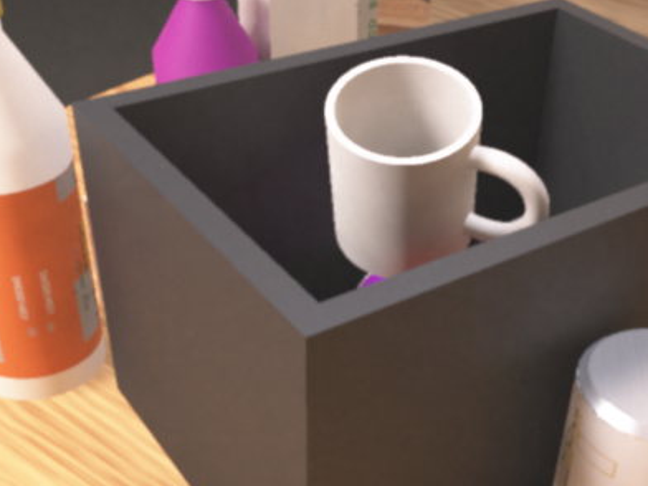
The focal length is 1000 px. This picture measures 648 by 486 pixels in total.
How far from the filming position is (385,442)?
1.240ft

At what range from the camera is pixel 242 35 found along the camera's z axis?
2.095 feet

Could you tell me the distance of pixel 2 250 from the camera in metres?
0.500

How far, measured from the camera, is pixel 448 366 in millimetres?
377

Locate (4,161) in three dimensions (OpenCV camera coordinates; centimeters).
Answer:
(-14.5, -3.6, 47.6)

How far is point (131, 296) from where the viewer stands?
48.1 cm

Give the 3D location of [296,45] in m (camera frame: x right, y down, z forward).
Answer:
(-0.017, -0.129, 0.674)

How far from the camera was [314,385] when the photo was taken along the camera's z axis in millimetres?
340

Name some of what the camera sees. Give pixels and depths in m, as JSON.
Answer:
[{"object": "mug", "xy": [417, 192], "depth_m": 0.419}, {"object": "can", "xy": [645, 465], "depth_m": 0.381}, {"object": "bottle", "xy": [5, 200], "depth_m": 0.486}]

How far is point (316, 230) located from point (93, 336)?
0.135 meters

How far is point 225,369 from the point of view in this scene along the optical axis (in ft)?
1.315

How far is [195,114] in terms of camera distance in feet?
1.605

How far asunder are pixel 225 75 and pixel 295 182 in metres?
0.073
